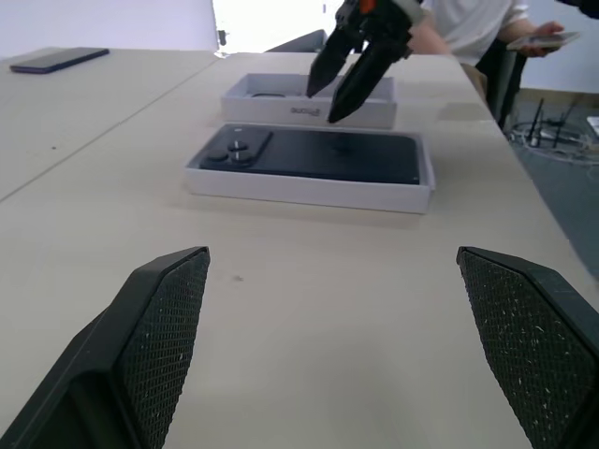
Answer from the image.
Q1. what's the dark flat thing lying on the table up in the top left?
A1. a phone, by the look of it

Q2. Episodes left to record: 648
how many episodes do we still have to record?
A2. There are 648 episodes left to record.

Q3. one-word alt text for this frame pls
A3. Unboxing

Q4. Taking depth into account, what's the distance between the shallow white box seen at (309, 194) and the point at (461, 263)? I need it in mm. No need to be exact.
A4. 155

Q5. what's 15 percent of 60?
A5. 15 percent of 60 is 9.

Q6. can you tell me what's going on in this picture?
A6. A dark gripper hangs over two shallow white boxes on a pale tabletop, the nearer one holding a dark phone, with part of a person in the background.

